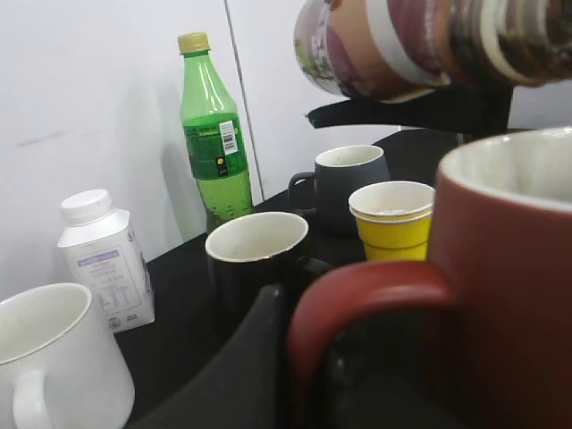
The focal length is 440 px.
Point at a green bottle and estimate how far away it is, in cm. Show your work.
Pixel: (209, 112)
Endpoints: (186, 135), (238, 124)
Apparent span = √((238 - 186)² + (135 - 124)²) = 53 px
True span ≈ 5.5 cm
Depth = focal length × true span / apparent span = 440 × 5.5 / 53 = 45.7 cm
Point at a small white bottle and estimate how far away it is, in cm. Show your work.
Pixel: (98, 245)
Endpoints: (82, 193), (125, 329)
Apparent span = √((125 - 82)² + (329 - 193)²) = 143 px
True span ≈ 12.2 cm
Depth = focal length × true span / apparent span = 440 × 12.2 / 143 = 37.5 cm
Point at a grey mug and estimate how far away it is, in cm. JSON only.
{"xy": [346, 169], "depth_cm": 46.0}
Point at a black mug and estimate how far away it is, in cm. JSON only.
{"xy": [247, 240], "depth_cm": 36.7}
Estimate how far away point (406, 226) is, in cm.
34.1
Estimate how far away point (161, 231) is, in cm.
52.2
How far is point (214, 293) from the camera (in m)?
0.326
